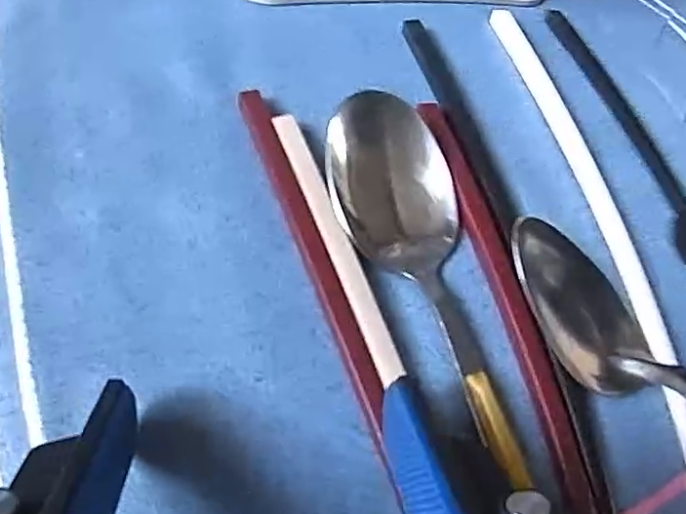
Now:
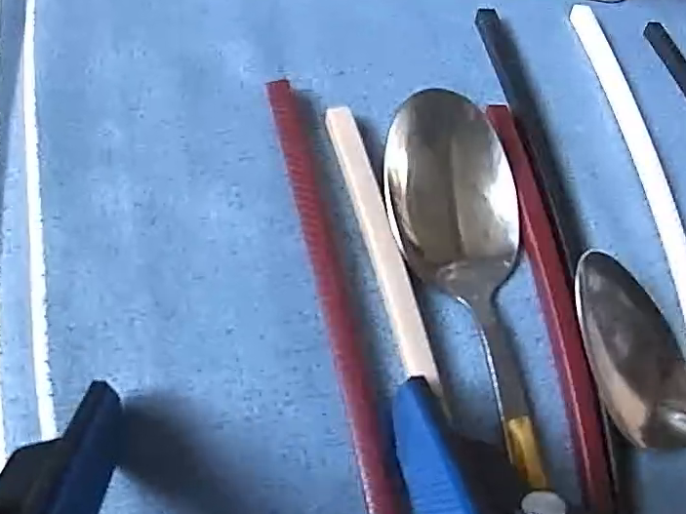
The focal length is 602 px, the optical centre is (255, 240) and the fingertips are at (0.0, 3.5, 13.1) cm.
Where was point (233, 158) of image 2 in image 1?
[188, 166]
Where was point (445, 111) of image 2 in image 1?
[378, 110]
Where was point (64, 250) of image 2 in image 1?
[37, 260]
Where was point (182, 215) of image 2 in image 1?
[145, 220]
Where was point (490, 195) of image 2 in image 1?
[426, 181]
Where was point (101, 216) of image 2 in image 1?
[70, 226]
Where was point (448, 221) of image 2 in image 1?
[388, 207]
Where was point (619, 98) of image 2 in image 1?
[541, 89]
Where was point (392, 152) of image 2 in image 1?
[332, 150]
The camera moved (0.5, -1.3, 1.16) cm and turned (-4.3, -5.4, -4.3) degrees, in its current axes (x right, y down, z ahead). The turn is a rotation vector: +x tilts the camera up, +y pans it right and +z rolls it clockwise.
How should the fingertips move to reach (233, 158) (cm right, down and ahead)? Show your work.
In image 1: (188, 166)
Lens distortion: small
Without the rotation = (188, 166) rotated by (4.3, 5.4, 4.3) degrees = (252, 117)
Shift in y = 117 - 158 = -41 px
Pixels from centre = 117 - 240 = -123 px
Depth = (focal length * move down - pixels from centre * move ahead) / shift = (602 * (-1.3) - (-123) * 1.16) / (-41) = (-782.6 - (-142.68)) / (-41) = -639.92 / (-41) = 15.6 cm
Right of the camera = (x - centre x) * depth / focal length = (233 - 255) * 15.6 / 602 = -0.6 cm
Down from the camera = (y - centre y) * depth / focal length = (158 - 240) * 15.6 / 602 = -2.1 cm
Offset = (right, down, depth) - fingertips = (-0.6, -2.1, 15.6) - (0.0, 3.5, 13.1) = (-0.6, -5.6, 2.5) cm
Between the fingers? no
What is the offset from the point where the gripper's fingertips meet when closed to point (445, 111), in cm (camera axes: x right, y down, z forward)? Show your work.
In image 1: (378, 110)
Lens distortion: small
Without the rotation = (378, 110) rotated by (4.3, 5.4, 4.3) degrees = (453, 70)
Shift in y = 70 - 111 = -41 px
Pixels from centre = 70 - 240 = -170 px
Depth = (focal length * move down - pixels from centre * move ahead) / shift = (602 * (-1.3) - (-170) * 1.16) / (-41) = (-782.6 - (-197.2)) / (-41) = -585.4 / (-41) = 14.3 cm
Right of the camera ~ 4.8 cm
Down from the camera ~ -3.2 cm
Offset = (right, down, depth) - fingertips = (4.8, -3.2, 14.3) - (0.0, 3.5, 13.1) = (4.8, -6.7, 1.2) cm
Between the fingers? no
